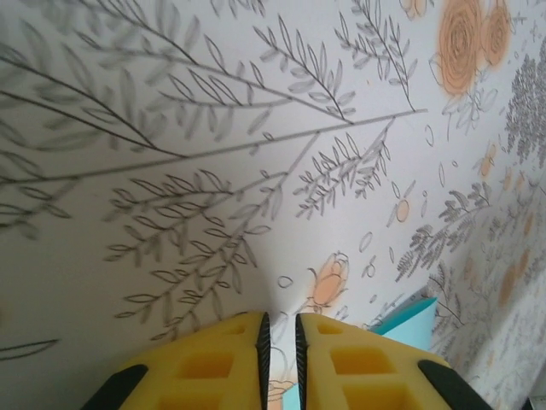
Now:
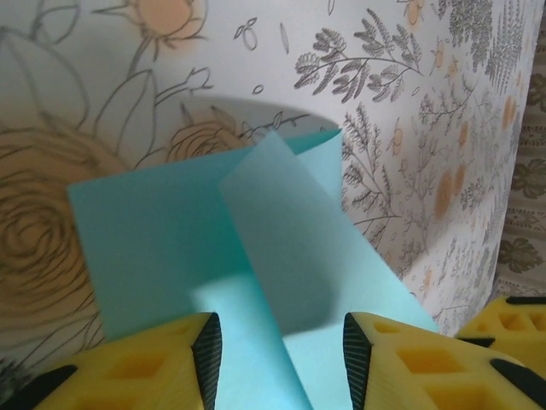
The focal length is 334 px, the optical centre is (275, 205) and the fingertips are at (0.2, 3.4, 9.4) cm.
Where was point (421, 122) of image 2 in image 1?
[489, 241]
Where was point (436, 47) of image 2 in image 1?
[504, 175]
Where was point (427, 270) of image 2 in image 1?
[491, 351]
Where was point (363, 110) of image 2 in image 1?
[442, 264]
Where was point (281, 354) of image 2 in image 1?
out of view
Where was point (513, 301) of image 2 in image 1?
out of view
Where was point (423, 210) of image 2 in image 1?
[488, 306]
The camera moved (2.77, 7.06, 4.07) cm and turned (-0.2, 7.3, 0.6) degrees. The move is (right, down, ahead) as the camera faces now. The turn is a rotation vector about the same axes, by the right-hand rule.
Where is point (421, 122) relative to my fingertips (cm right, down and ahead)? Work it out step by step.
In image 1: (489, 241)
Lens distortion: small
Corrected for the turn = (489, 241) rotated by (0.2, -7.3, -0.6) degrees = (433, 236)
Parallax in y = 236 - 122 = 114 px
Pixels from centre = 236 - 205 = 31 px
Depth = (focal length * move down - pixels from centre * move ahead) / parallax = (334 * 7.06 - 31 * 4.07) / 114 = (2358.04 - 126.17) / 114 = 2231.87 / 114 = 19.6 cm
Right of the camera = (x - centre x) * depth / focal length = (421 - 275) * 19.6 / 334 = 8.6 cm
Down from the camera = (y - centre y) * depth / focal length = (122 - 205) * 19.6 / 334 = -4.9 cm
Offset = (right, down, depth) - fingertips = (8.6, -4.9, 19.6) - (0.2, 3.4, 9.4) = (8.4, -8.3, 10.2) cm
Between the fingers? no
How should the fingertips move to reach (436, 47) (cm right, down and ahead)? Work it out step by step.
In image 1: (504, 175)
Lens distortion: small
Corrected for the turn = (504, 175) rotated by (0.2, -7.3, -0.6) degrees = (446, 174)
Parallax in y = 174 - 47 = 127 px
Pixels from centre = 174 - 205 = -31 px
Depth = (focal length * move down - pixels from centre * move ahead) / parallax = (334 * 7.06 - (-31) * 4.07) / 127 = (2358.04 - (-126.17)) / 127 = 2484.21 / 127 = 19.6 cm
Right of the camera: about 9.6 cm
Down from the camera: about -9.4 cm
Offset = (right, down, depth) - fingertips = (9.6, -9.4, 19.6) - (0.2, 3.4, 9.4) = (9.4, -12.8, 10.2) cm
Between the fingers? no
